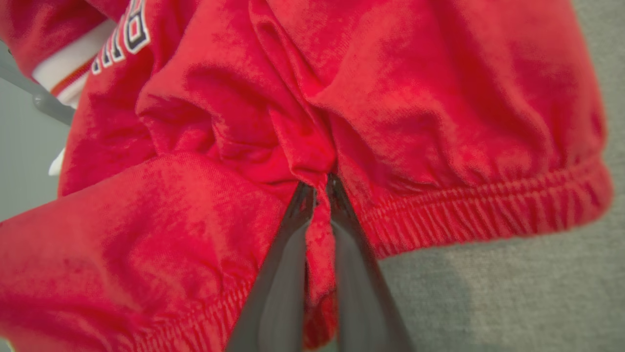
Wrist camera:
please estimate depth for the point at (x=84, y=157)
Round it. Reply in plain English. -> Its depth is about 11 cm.
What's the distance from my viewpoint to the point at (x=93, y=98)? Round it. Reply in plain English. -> 10 cm.
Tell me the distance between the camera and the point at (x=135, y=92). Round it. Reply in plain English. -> The point at (x=135, y=92) sits about 11 cm away.
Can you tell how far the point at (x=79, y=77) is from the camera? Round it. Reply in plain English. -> I'd estimate 11 cm.
